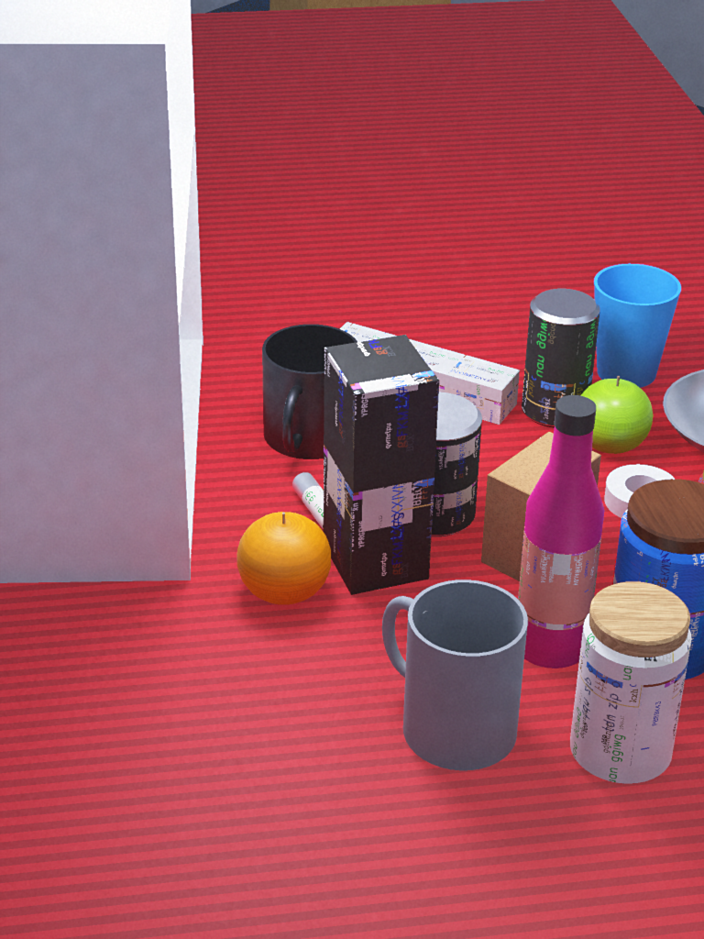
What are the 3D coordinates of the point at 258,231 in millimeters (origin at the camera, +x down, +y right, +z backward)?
(-277, -108, -2017)

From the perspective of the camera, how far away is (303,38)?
2531 millimetres

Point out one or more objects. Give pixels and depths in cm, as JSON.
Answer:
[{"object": "cup", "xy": [633, 325], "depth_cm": 169.2}, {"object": "box", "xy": [379, 461], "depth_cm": 139.4}]

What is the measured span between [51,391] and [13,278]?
0.103 m

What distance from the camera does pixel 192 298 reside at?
1.768 m

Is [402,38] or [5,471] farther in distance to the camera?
[402,38]

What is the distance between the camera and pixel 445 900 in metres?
1.190

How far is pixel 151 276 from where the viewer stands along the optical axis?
131.0 cm

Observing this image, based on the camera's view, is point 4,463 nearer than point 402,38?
Yes

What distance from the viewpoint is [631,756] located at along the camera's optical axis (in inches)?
49.65

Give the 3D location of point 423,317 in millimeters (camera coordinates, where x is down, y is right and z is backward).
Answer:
(-163, 77, -1856)

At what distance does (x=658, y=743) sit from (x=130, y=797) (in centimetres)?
38.8

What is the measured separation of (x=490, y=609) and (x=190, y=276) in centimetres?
60.2

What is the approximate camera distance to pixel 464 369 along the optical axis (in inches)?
66.59

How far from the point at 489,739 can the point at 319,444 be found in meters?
0.428

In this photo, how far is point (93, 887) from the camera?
1.195 metres

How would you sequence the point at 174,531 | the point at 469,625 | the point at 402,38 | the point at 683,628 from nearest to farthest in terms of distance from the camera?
the point at 683,628
the point at 469,625
the point at 174,531
the point at 402,38

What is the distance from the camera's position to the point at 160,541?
1.452 meters
